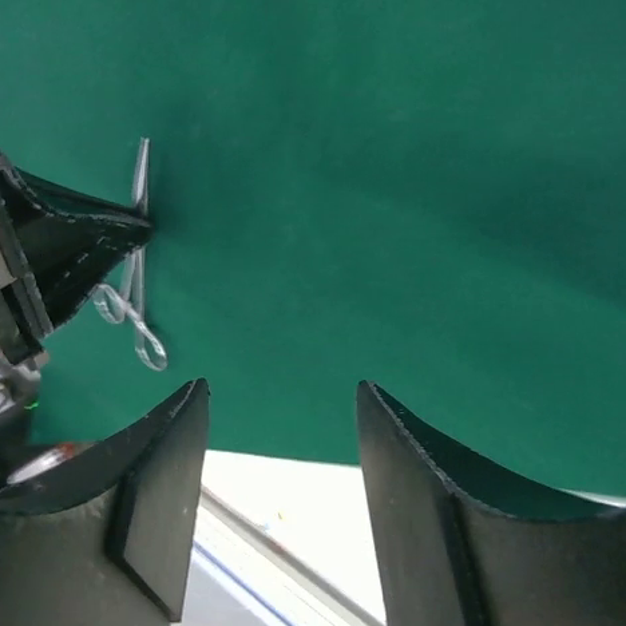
(1) How far do the arm's fingertips sit from the forceps located at (133, 289)? I need it in m. Round it. Reply in plain English.
Solution: Distance is 0.22 meters.
